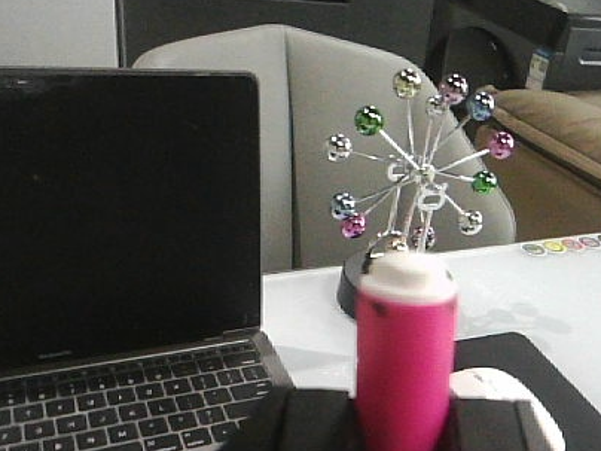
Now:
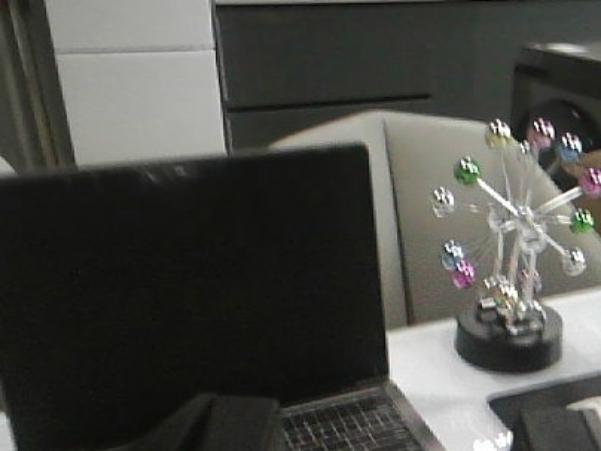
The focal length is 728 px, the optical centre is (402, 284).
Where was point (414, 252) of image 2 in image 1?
[307, 184]
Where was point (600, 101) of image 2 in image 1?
[519, 37]
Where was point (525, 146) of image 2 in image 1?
[436, 99]
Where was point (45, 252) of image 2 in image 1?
out of view
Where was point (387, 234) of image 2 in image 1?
[279, 162]
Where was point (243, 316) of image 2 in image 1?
[95, 252]
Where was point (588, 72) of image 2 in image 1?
[511, 4]
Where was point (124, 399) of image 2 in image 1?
out of view
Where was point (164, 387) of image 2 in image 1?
out of view
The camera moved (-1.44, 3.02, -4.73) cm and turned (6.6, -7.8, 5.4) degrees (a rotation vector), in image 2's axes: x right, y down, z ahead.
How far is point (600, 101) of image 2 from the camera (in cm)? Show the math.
Same point in image 1: (519, 37)
Lens distortion: small
Without the rotation = (519, 37) rotated by (-6.6, 7.8, -5.4) degrees = (598, 107)
Parallax in y = 107 − 101 = 6 px, too small to triangulate
Estimated depth ≈ 196.4 cm
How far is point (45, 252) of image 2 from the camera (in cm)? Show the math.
Same point in image 1: out of view, so can't triangulate
Estimated depth ≈ 52.5 cm
